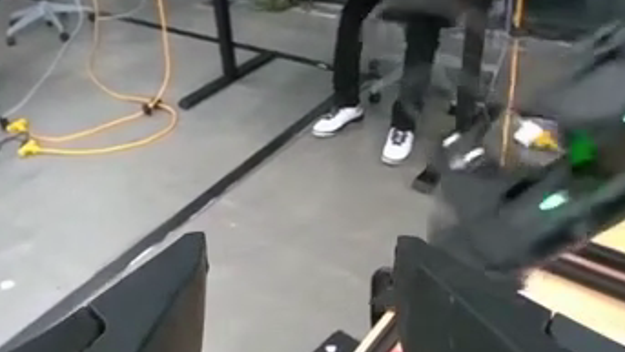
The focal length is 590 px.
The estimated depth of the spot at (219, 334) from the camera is 1.85 meters.
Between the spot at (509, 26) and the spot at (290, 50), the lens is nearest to the spot at (509, 26).
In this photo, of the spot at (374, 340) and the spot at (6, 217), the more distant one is the spot at (6, 217).
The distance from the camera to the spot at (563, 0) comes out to 3.78 meters.
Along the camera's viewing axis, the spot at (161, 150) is 2.73 meters out.
